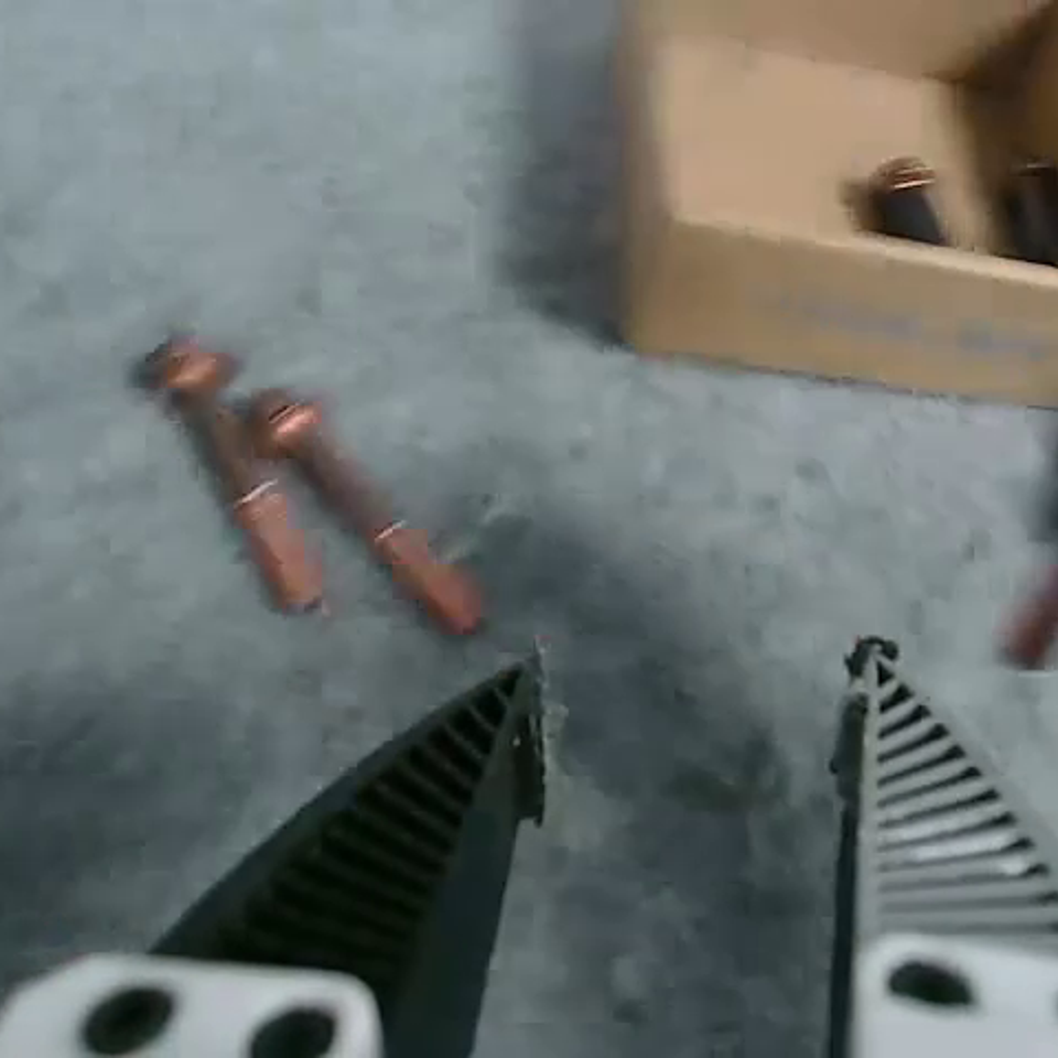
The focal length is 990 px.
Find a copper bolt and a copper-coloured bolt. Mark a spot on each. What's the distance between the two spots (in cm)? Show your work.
Copper bolt: pixel (190, 373), depth ≈ 24.2 cm
Copper-coloured bolt: pixel (287, 428), depth ≈ 24.0 cm
Gap in the image plane ≈ 2.8 cm
Depth gap = 24.2 − 24.0 = 0.2 cm
Total distance = √(gap in the image plane² + depth gap²) = √(2.8² + 0.2²) = 2.8 cm
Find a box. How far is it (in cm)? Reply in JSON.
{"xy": [763, 104], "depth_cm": 33.6}
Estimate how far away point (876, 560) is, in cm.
26.4
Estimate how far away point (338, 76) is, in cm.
31.3
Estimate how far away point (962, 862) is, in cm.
8.8
